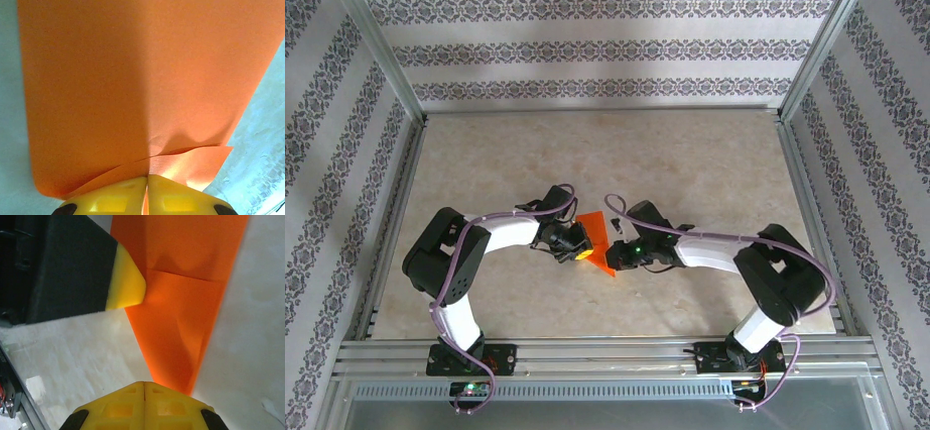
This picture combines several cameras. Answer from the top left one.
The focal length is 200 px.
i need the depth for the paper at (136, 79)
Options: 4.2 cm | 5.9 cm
5.9 cm
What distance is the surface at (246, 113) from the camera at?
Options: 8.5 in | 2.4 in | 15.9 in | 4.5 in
4.5 in
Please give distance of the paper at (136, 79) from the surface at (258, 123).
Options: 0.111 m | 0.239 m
0.111 m
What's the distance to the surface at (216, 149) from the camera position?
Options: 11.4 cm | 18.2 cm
11.4 cm
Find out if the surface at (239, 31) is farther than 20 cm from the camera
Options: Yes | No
No
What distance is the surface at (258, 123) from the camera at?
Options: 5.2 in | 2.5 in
5.2 in
